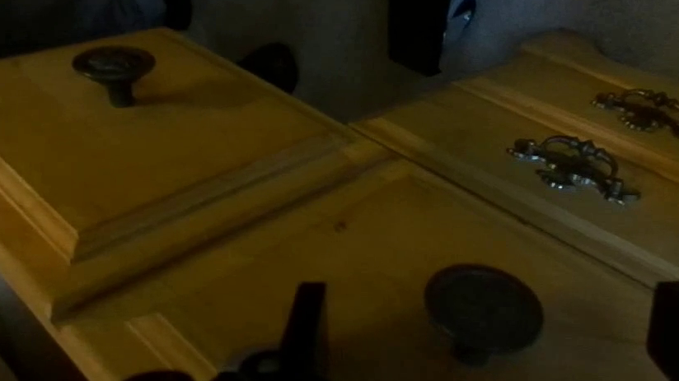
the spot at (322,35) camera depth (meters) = 1.059
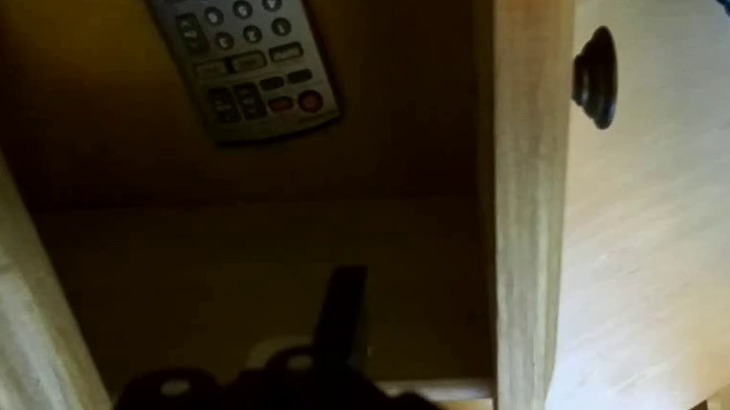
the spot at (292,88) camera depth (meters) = 0.270
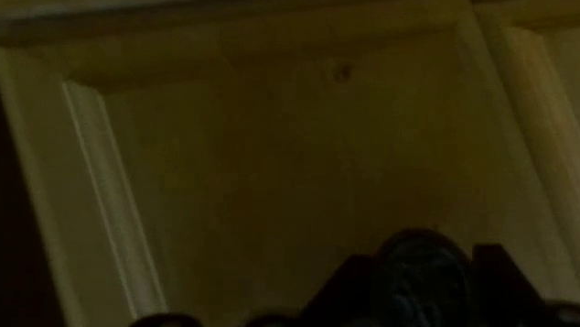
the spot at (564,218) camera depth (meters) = 0.216
